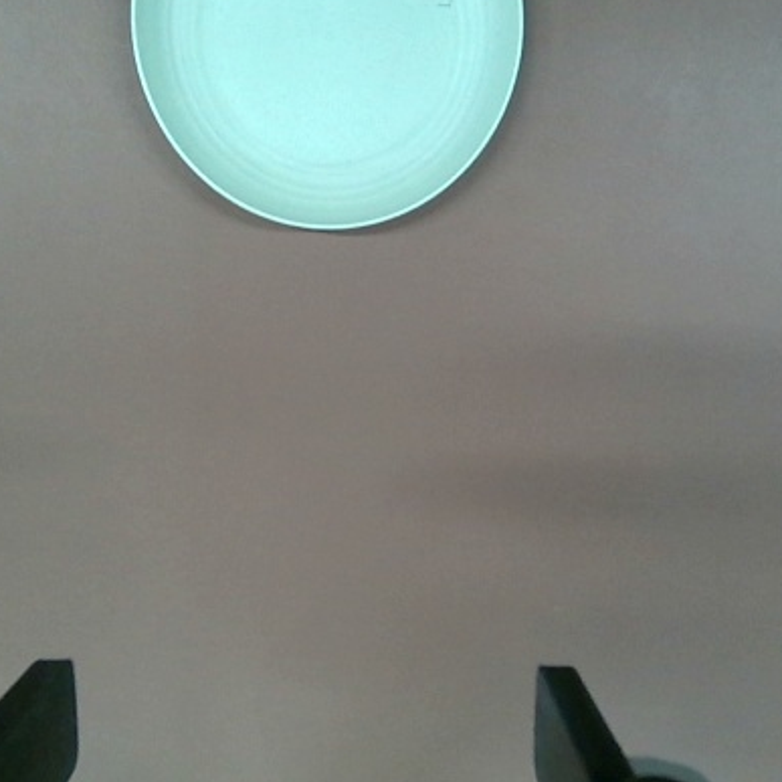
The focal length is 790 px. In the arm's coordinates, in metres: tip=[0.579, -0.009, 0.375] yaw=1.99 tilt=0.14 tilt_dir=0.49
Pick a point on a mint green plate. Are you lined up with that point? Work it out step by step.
Mint green plate: at (326, 51)
Where the gripper would land: (337, 346)
Error right in the image ≈ -0.003 m
Error up in the image ≈ 0.183 m
Image right, in the arm's axes = (cos(yaw), sin(yaw)) = (cos(1.99), sin(1.99)) = (-0.407, 0.913)
Image up, in the arm's axes = (-sin(yaw), cos(yaw)) = (-0.913, -0.407)
Move = error right × image right + error up × image up = -0.003 × (-0.407, 0.913) + 0.183 × (-0.913, -0.407) = (-0.166, -0.077) m
Goal = tip + move = (0.579, -0.009) + (-0.166, -0.077) = (0.413, -0.086) m
Length of the move = √((-0.166)² + (-0.077)²) = 0.183 m
Lined up (within 0.02 m)? 0.183 ≥ 0.02, so no
